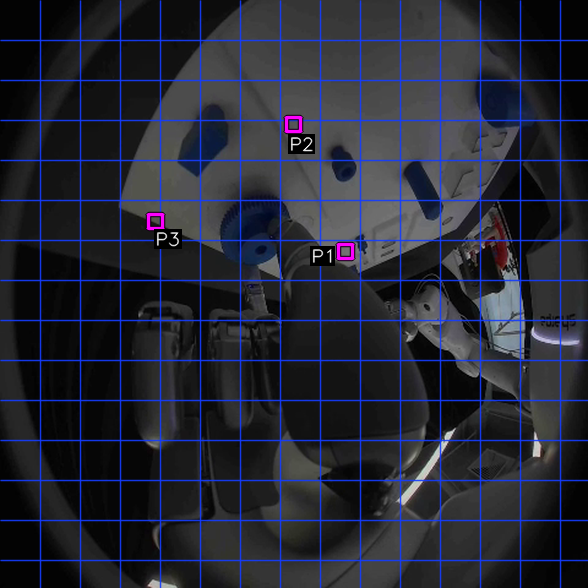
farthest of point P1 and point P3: point P1
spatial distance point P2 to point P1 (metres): 0.202
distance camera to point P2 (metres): 0.066
